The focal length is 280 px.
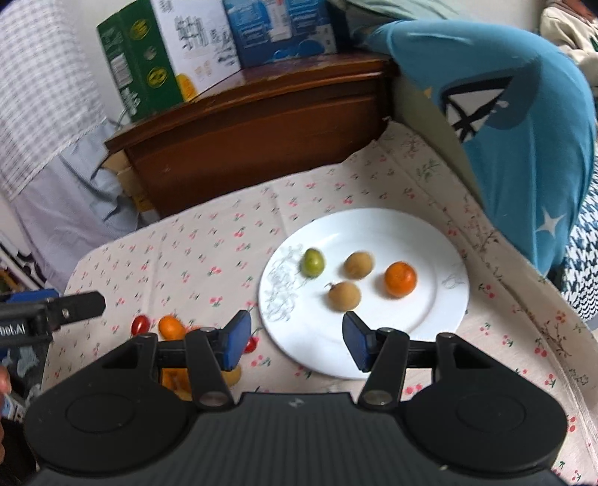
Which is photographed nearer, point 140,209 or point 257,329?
point 257,329

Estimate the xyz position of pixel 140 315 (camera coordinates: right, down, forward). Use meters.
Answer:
(-0.179, 0.074, 0.282)

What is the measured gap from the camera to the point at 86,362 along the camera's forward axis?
265mm

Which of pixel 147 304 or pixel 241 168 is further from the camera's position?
pixel 241 168

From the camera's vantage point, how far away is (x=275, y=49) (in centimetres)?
48.9

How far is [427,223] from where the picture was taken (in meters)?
0.285

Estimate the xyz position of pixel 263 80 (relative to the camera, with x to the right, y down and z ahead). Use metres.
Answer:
(-0.043, -0.235, 0.331)

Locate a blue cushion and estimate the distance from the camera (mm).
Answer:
(515, 131), 133 mm

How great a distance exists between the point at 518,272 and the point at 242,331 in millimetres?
210

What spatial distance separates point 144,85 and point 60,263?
1.788ft

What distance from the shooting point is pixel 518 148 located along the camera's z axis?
0.135m

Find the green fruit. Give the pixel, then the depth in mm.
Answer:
(313, 263), 275 mm

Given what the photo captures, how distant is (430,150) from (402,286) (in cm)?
16.5

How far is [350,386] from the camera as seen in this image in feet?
0.656

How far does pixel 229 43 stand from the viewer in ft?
1.591

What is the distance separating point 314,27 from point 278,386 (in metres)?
0.597

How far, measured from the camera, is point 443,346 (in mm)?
78

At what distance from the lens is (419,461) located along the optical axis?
36mm

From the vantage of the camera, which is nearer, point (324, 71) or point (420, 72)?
point (420, 72)
